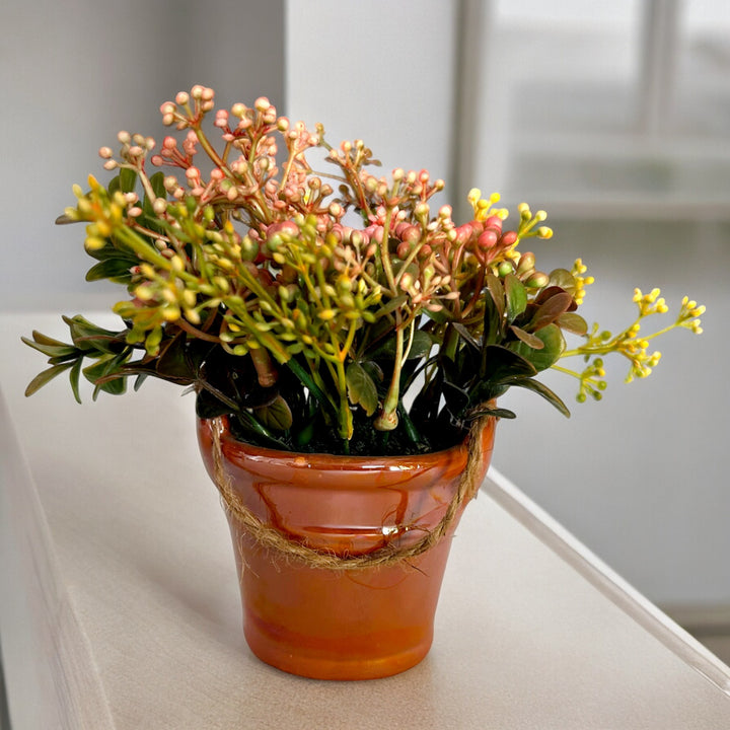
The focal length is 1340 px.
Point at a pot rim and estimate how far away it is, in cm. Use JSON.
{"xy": [336, 458], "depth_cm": 42.5}
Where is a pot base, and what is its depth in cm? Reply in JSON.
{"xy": [331, 658], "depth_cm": 44.8}
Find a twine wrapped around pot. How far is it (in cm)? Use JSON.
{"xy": [331, 557], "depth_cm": 43.4}
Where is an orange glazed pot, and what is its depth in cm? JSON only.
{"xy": [342, 528], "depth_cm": 42.9}
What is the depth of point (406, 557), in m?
0.438
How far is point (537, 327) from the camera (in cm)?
42.5
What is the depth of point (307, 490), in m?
0.426
